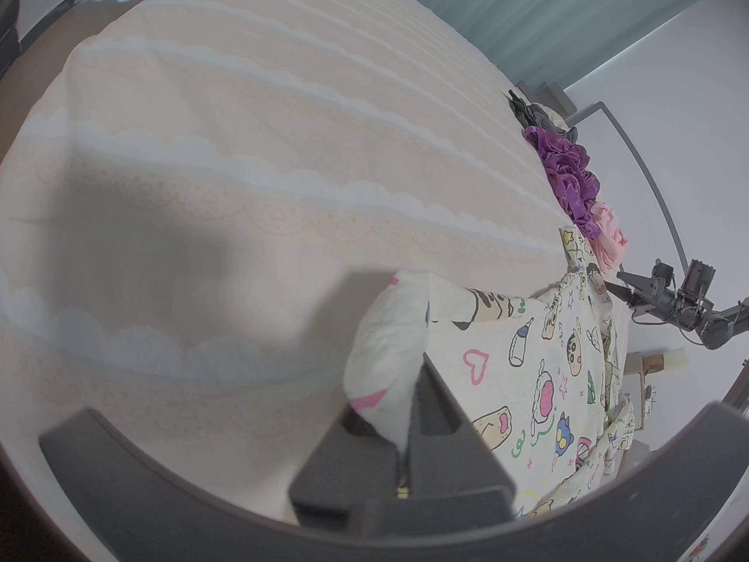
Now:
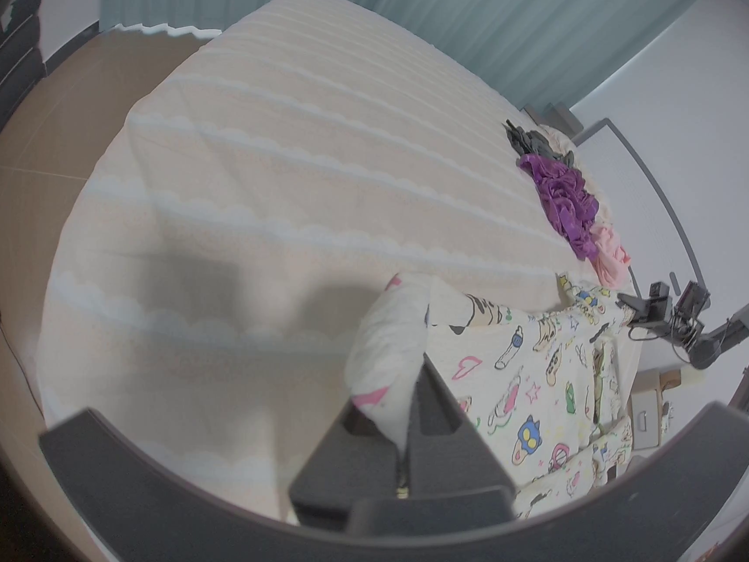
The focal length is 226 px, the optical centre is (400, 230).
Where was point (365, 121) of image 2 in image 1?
[370, 58]
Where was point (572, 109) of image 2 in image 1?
[566, 90]
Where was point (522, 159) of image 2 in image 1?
[527, 130]
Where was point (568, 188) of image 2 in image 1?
[573, 164]
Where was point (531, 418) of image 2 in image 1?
[564, 412]
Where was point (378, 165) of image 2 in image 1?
[389, 106]
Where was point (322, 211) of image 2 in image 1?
[318, 152]
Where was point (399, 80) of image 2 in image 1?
[403, 30]
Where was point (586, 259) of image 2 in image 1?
[588, 240]
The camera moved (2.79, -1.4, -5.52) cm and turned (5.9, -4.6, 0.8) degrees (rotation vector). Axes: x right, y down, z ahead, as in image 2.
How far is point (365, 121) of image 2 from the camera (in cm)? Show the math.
In image 1: (370, 58)
Lens distortion: too large to triangulate
Depth ~ 26.6 cm
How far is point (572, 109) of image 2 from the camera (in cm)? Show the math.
In image 1: (566, 90)
Lens distortion: too large to triangulate
Depth ~ 152.8 cm
